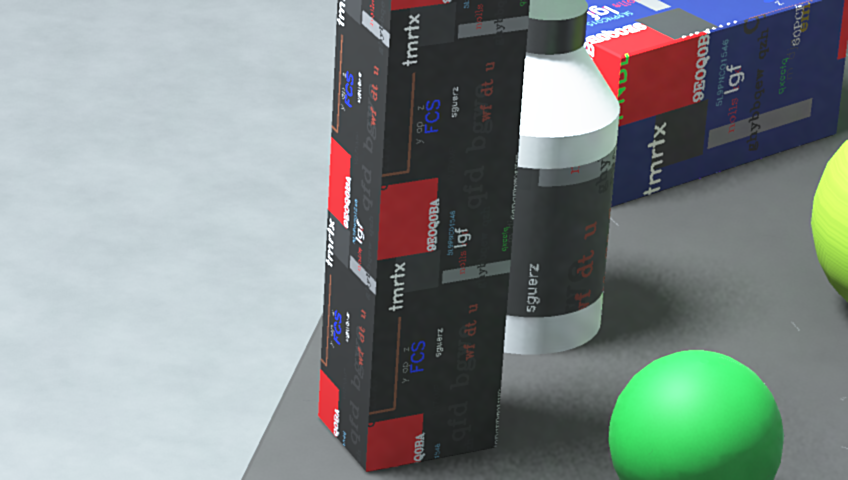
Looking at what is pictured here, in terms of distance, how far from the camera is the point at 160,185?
9.631 ft

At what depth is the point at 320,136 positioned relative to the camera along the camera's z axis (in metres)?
3.049

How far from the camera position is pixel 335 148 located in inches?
42.07

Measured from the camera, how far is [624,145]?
4.164 ft

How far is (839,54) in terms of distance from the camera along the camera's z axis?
4.376 feet

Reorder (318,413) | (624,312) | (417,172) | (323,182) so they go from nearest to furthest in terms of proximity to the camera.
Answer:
(417,172)
(318,413)
(624,312)
(323,182)

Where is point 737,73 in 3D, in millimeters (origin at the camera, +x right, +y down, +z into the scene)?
(124, -66, 1297)

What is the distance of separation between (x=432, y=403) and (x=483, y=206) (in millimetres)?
72

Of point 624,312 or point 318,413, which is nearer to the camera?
point 318,413

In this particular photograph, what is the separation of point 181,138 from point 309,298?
13.13 inches

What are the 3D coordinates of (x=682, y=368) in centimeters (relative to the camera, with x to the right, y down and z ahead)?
(8.3, 4.1, 104.6)

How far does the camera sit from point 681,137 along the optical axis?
128.9cm

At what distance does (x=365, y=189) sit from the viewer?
3.447 feet

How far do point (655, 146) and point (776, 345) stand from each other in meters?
0.129

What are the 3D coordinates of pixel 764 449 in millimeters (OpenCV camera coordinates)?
(109, 67, 1042)

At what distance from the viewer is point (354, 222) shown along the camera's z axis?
1.063 meters

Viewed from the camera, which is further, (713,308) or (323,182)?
(323,182)

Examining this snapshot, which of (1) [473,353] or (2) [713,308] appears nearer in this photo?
(1) [473,353]

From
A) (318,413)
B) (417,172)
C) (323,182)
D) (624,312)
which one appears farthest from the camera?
(323,182)

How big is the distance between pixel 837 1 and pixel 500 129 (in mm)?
312

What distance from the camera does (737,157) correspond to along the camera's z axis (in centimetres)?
131.7

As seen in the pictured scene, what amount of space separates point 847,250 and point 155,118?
6.369ft

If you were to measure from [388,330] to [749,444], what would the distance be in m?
0.123
